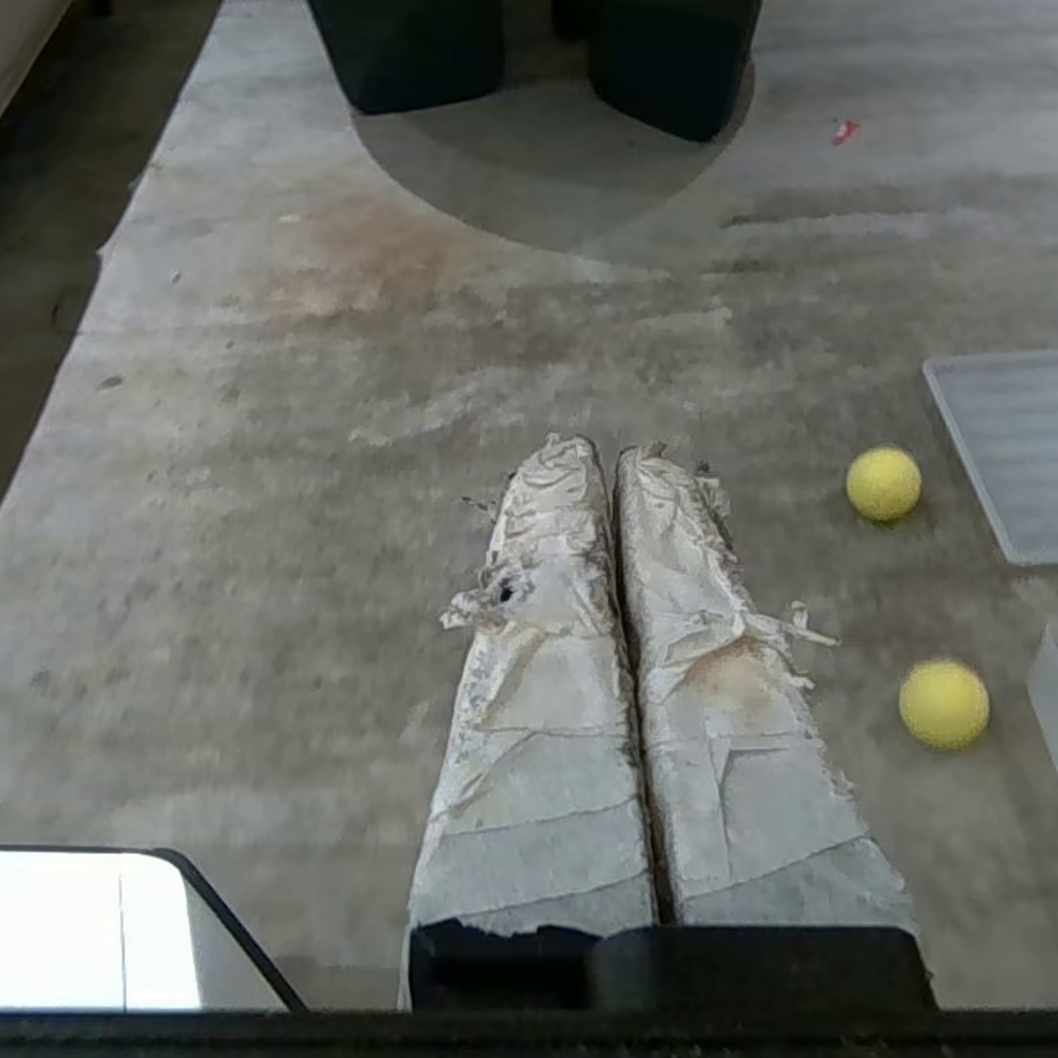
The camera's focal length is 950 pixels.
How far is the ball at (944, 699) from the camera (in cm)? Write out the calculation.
Real size ≈ 6.9 cm
Edge pixels: (944, 660), (944, 750)
Size in the image = 750 - 660 = 90 px
Distance = focal length * real size / size in the image = 950 * 6.9 / 90 = 72.8 cm
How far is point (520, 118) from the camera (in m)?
1.365
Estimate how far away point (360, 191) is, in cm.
127.0
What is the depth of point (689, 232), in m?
1.166
